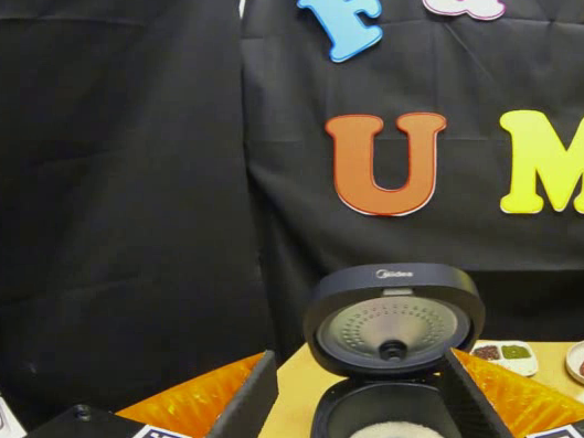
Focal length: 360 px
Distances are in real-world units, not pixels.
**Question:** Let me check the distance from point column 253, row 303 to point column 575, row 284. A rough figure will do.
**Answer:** 921 millimeters

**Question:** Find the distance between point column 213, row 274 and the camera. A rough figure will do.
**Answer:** 967 millimeters

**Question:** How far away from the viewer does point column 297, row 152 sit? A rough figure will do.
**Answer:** 986 millimeters

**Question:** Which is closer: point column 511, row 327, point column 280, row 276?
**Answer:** point column 511, row 327

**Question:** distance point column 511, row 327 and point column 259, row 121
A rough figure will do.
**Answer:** 968 millimeters

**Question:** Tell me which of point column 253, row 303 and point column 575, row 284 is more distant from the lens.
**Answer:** point column 253, row 303

